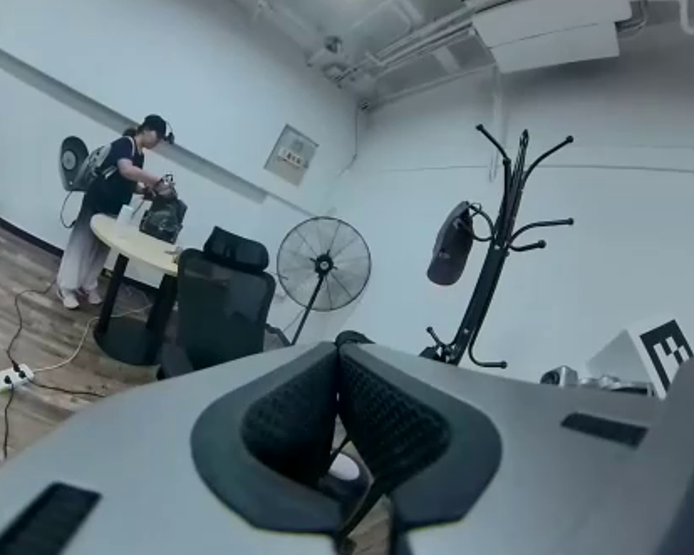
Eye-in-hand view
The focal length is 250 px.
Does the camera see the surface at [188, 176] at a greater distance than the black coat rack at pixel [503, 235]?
Yes
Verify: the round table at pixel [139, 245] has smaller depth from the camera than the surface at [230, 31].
Yes
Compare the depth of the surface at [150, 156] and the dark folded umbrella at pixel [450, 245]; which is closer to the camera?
Looks like the dark folded umbrella at pixel [450, 245].
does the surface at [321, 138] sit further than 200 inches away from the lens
No
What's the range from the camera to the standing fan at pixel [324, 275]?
Looks like 2.314 metres.
